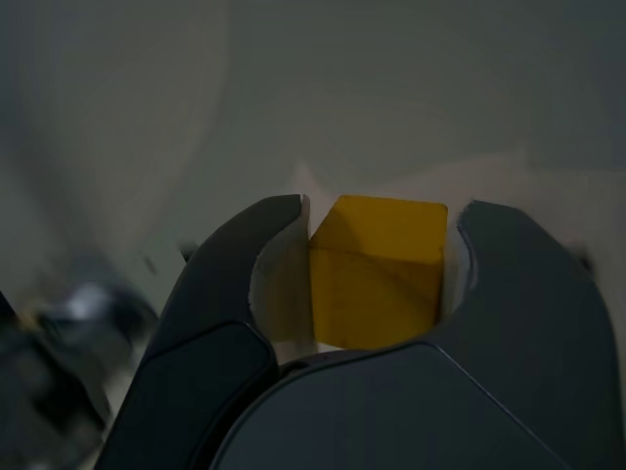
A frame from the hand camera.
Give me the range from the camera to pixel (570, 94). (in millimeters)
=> 195 mm or so.
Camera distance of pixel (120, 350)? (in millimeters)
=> I'd estimate 362 mm.
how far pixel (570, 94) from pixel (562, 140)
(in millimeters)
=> roughly 23 mm
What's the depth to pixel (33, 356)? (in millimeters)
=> The depth is 304 mm.
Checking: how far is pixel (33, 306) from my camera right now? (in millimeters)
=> Close to 433 mm.
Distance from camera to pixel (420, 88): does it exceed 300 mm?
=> no
